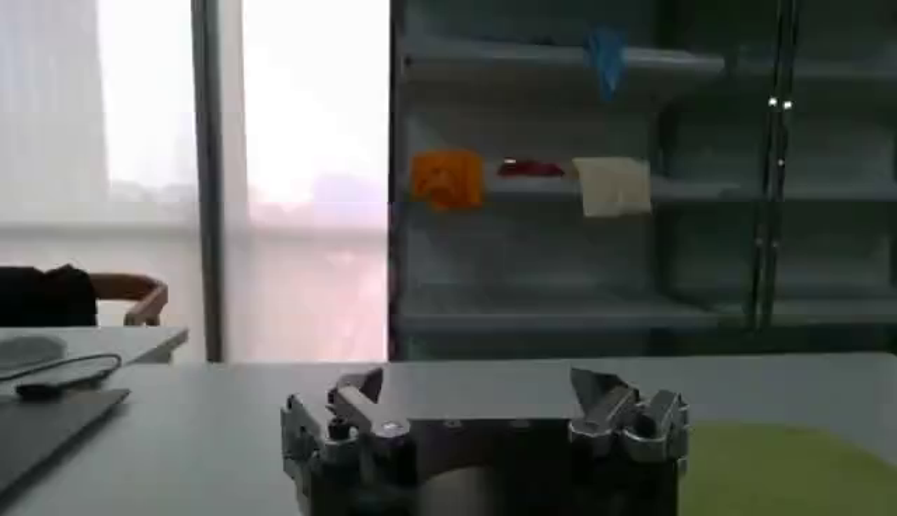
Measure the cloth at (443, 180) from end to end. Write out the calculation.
True size: about 17.8 cm
Endpoints: (412, 180), (482, 180)
Size in pixels = 482 - 412 = 70 px
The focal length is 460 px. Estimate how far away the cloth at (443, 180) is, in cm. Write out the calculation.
Depth = focal length * true size / size in pixels = 460 * 17.8 / 70 = 117.0 cm
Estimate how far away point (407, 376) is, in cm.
61.3
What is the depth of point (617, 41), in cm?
126.9
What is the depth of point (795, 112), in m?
1.621
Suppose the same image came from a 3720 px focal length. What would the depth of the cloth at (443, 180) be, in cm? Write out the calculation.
Depth = focal length * true size / size in pixels = 3720 * 17.8 / 70 = 945.9 cm
